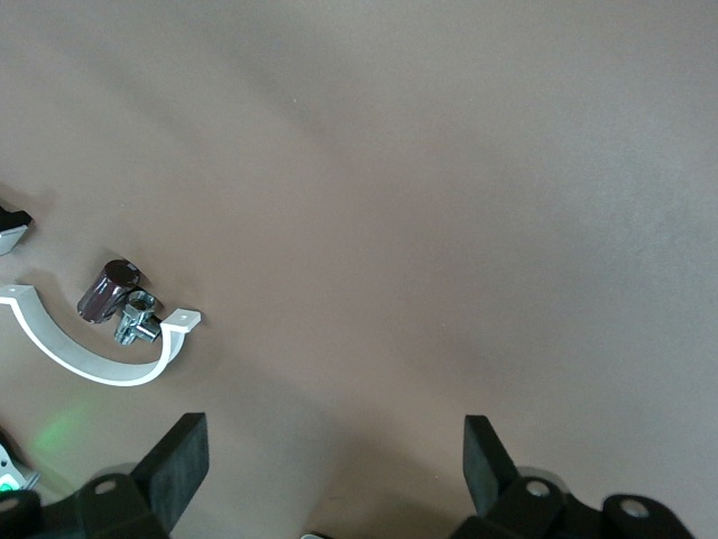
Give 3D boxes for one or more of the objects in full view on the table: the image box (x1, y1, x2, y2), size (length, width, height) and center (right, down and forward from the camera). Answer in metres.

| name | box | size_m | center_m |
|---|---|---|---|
| dark brown cylindrical knob | [77, 259, 140, 323] | [0.061, 0.030, 0.027] | [-0.216, 0.018, 0.382] |
| silver metal fitting | [114, 290, 162, 346] | [0.056, 0.036, 0.019] | [-0.198, 0.048, 0.399] |

